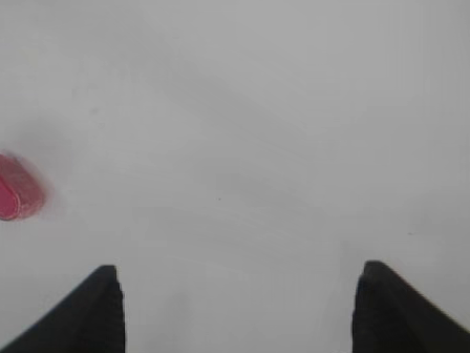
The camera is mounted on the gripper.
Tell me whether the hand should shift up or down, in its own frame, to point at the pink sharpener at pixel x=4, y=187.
Down.
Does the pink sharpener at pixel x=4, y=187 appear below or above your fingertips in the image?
Above.
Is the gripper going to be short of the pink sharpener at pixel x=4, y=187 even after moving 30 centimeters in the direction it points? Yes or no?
No.
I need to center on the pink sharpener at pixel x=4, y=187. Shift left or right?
Left.
